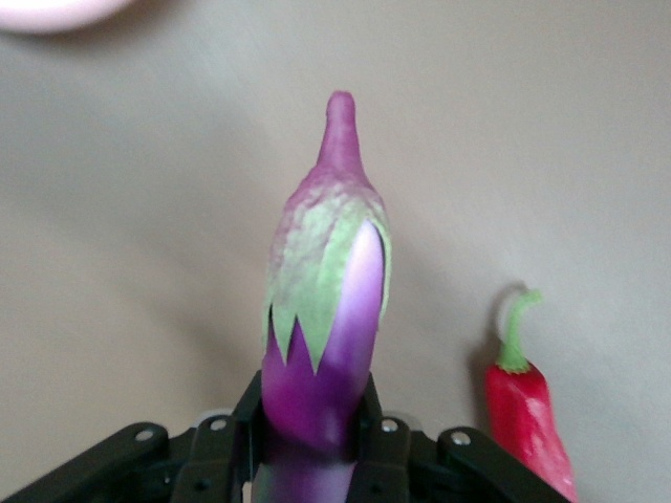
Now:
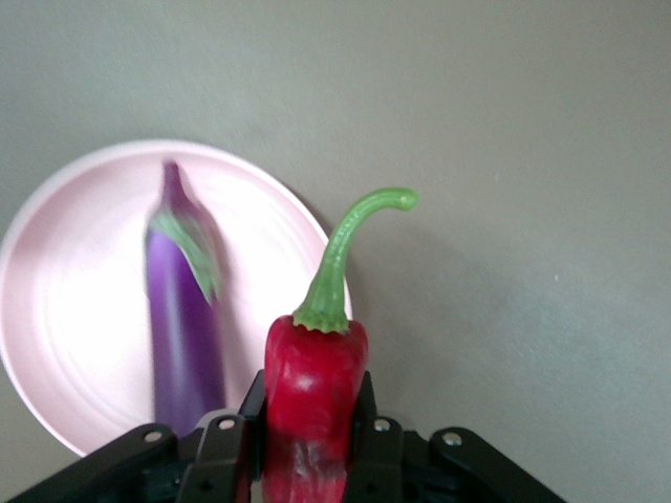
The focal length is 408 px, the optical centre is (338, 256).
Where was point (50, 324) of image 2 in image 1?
out of view
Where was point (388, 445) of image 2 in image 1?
on the gripper
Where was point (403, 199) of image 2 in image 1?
moved
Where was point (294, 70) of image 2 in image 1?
out of view
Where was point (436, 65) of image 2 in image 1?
out of view
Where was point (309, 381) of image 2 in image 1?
out of view
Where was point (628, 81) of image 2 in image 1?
out of view
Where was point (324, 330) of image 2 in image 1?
moved
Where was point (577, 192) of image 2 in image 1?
out of view
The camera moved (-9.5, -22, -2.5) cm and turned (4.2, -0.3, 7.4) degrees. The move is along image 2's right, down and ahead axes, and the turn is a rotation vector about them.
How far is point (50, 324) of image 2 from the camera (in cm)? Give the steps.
In image 1: out of view, so can't triangulate
Depth ≈ 24.0 cm
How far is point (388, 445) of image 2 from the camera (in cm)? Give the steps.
In image 1: it moves with the camera, so can't triangulate
Depth ≈ 10.7 cm
